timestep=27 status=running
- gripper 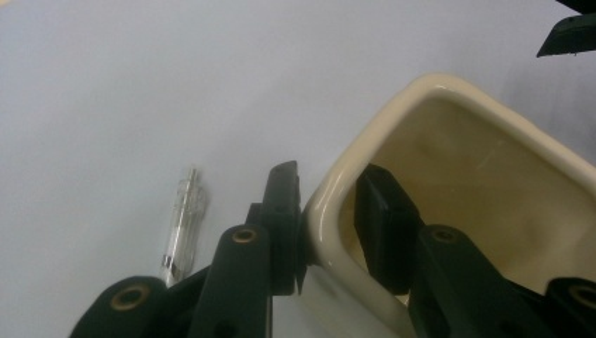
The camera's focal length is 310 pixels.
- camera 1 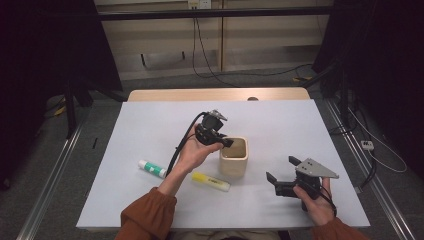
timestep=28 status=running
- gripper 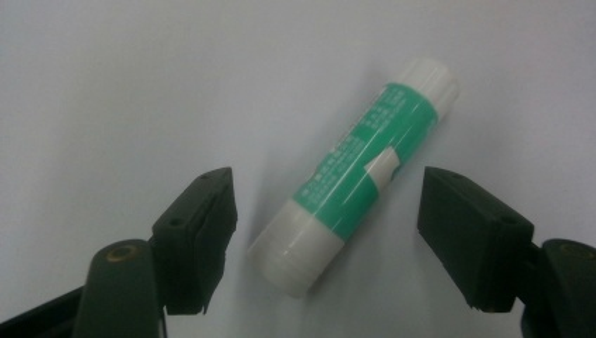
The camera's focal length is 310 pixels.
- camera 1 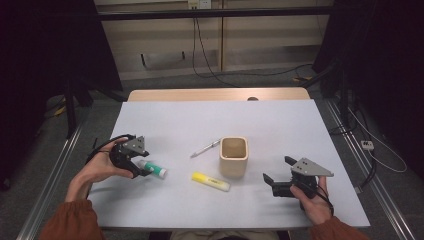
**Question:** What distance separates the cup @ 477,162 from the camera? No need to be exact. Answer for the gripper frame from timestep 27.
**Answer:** 10 cm.

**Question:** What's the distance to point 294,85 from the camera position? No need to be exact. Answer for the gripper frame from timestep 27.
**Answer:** 23 cm.

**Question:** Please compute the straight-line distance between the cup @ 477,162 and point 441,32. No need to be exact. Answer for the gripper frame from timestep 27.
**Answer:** 24 cm.

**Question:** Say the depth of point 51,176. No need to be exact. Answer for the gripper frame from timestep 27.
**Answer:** 17 cm.

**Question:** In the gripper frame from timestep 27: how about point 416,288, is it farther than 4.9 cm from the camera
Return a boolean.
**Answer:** True

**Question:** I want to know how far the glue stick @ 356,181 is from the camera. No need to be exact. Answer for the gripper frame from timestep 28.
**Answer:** 10 cm.

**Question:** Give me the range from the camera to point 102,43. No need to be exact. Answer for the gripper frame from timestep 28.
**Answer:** 15 cm.

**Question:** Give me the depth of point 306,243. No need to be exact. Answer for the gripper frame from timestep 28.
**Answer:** 10 cm.

